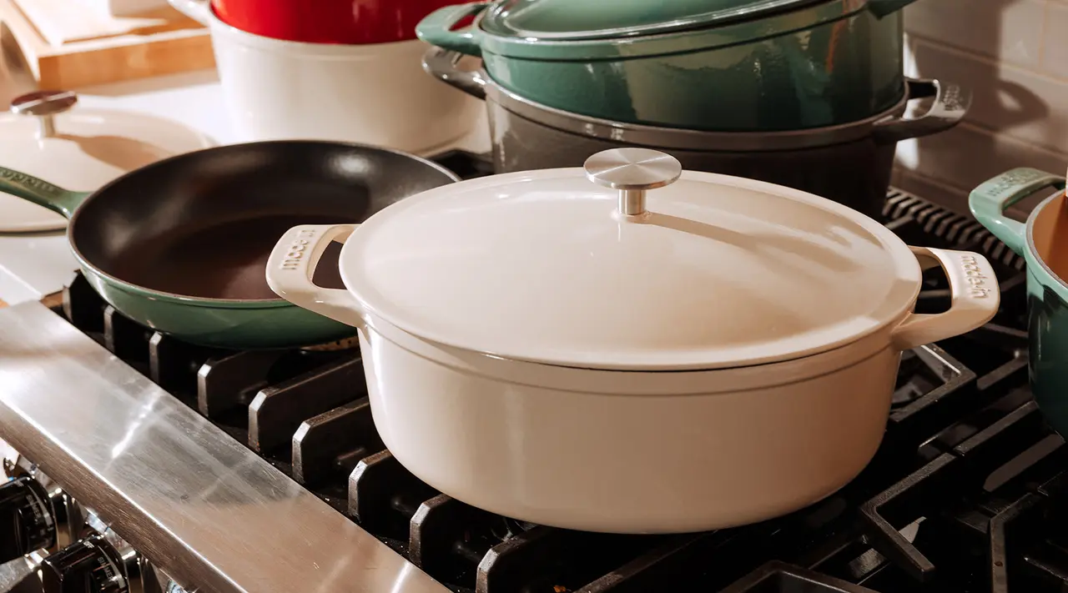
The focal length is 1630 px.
Input: The skillet cooking surface — depth, in mm? Use a full sentence.
Output: Judging by eye, the skillet cooking surface is 1216 millimeters from the camera.
Input: Less than 400 millimeters from the camera: is that where the white stock pot at (630, 341) is? Write 1 for yes and 0 for no.
Output: 0
Input: What's farther from the viewpoint: the dutch oven lid at (630, 268) or the surface at (226, 193)? Use a full sentence.
Output: Measured from the camera, the farther of the dutch oven lid at (630, 268) and the surface at (226, 193) is the surface at (226, 193).
Input: Between the surface at (287, 77) and the surface at (406, 415), which is nearer the lens? Use a full sentence.
Output: Looking at the surface at (406, 415) and the surface at (287, 77), the camera sits closer to the surface at (406, 415).
Input: What's the camera's distance to the surface at (596, 217), in mm? Use a full sentence.
Output: The surface at (596, 217) lies at roughly 858 millimeters from the camera.
Input: Can you measure the dutch oven lid at (630, 268) to the skillet cooking surface at (234, 212), in mm? Use a full sentence.
Output: The dutch oven lid at (630, 268) and the skillet cooking surface at (234, 212) sit about 490 millimeters from each other.
Input: What's the as-the-crow-flies distance from the white stock pot at (630, 341) to the surface at (287, 77), in mm? Use a full sentence.
Output: From the white stock pot at (630, 341) to the surface at (287, 77) it is 609 millimeters.
